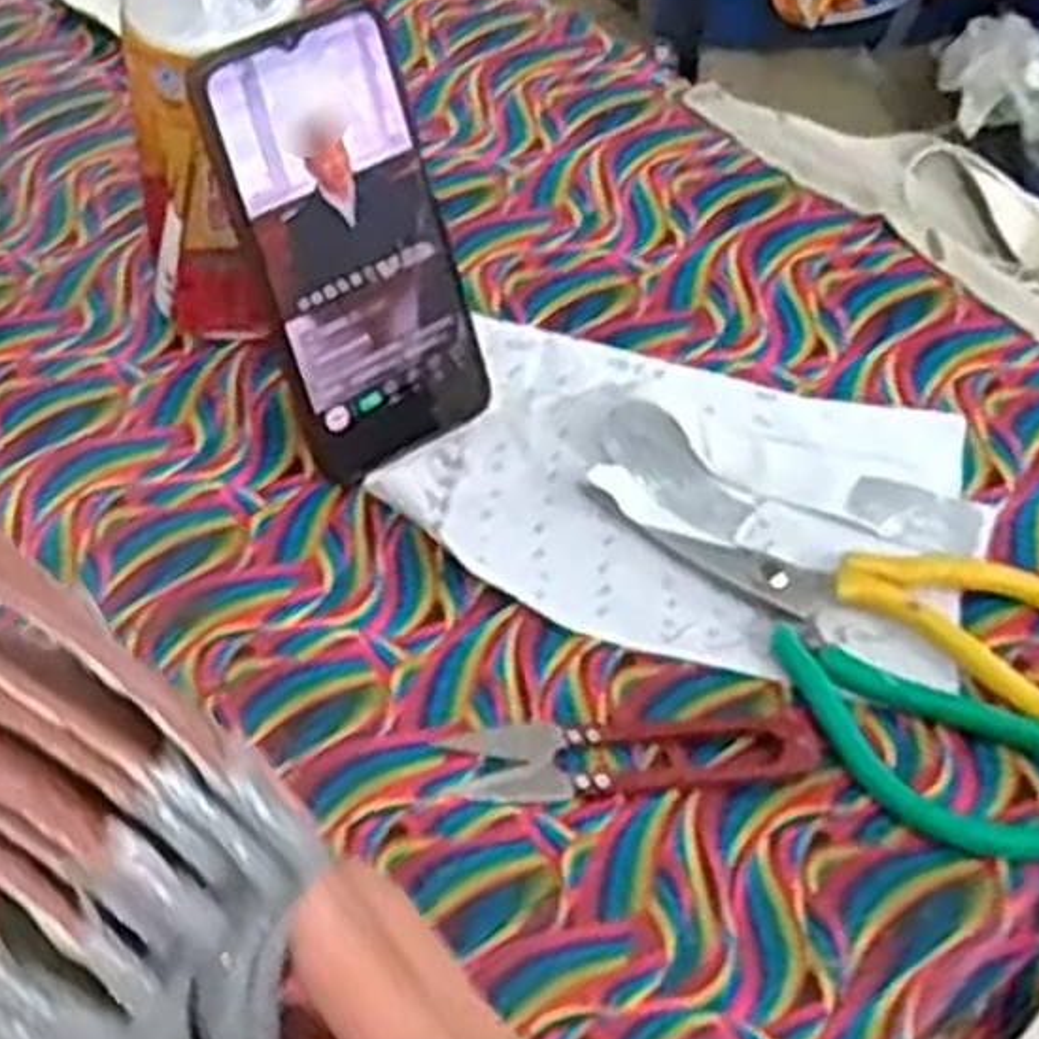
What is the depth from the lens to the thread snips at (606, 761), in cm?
47.2
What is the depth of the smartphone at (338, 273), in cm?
53.1
